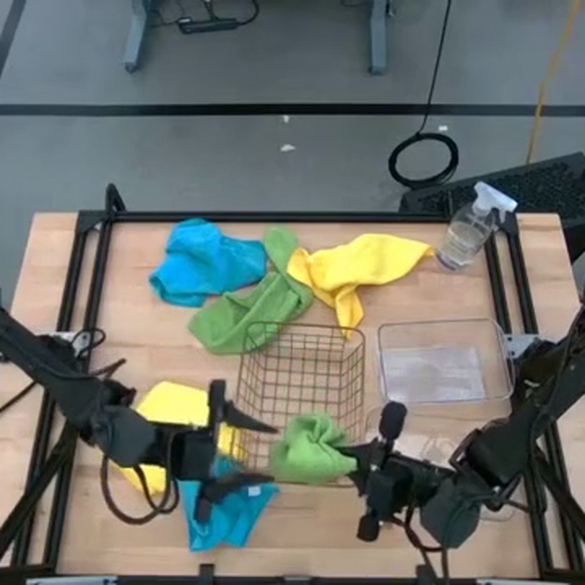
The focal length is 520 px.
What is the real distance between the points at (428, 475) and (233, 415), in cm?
26.6
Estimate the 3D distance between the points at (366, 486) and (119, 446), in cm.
33.7
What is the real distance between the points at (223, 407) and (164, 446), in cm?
8.8
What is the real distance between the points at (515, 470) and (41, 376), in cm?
60.4
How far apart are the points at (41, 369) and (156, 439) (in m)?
0.171
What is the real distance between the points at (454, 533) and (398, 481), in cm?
8.4
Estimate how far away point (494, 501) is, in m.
0.628
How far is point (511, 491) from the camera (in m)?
0.636
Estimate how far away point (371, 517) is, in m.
0.691
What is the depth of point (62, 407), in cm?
65.2
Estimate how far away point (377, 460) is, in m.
0.696
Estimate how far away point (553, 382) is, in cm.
63.6
